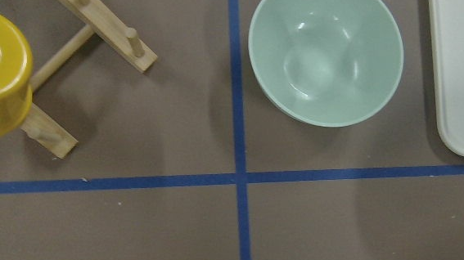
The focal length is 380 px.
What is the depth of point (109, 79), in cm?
34.3
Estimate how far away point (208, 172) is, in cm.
34.7
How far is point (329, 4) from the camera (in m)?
0.340
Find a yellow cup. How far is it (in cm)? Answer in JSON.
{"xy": [15, 51], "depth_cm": 24.4}
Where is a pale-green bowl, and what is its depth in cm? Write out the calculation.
Pixel: (326, 49)
Opposite edges: (249, 49), (403, 49)
Size in the image = 403 - 249 = 154 px
Actual size ≈ 13.1 cm
Depth = focal length * actual size / size in the image = 380 * 13.1 / 154 = 32.3 cm
